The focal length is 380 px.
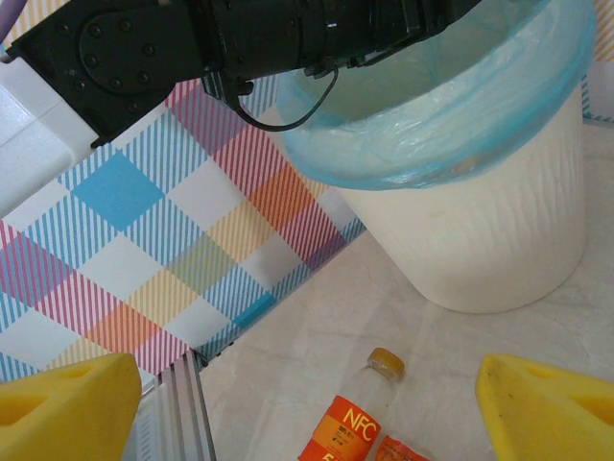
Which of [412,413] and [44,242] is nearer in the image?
[412,413]

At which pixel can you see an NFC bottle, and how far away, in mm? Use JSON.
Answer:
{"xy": [369, 418], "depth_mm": 385}

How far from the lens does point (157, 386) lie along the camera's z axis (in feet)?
2.217

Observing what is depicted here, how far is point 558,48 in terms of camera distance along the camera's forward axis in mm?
236

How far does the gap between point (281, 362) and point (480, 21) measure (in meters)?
0.497

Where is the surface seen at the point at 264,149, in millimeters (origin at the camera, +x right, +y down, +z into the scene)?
(-59, -128, 585)

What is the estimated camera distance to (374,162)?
0.905 feet

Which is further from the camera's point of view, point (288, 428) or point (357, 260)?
point (357, 260)

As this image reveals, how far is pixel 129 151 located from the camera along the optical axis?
514mm

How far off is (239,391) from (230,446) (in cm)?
7.6

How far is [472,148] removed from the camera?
0.844ft

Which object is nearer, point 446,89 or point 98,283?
point 446,89

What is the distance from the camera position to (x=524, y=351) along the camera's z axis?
38.8cm

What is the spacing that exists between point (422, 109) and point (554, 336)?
0.963 ft

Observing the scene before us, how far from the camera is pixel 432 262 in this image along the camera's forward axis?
37.8 cm

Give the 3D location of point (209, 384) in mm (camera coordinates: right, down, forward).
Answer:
(-151, 248, 610)

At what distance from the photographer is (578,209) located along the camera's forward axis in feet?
1.198

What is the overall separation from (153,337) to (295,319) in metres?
0.260
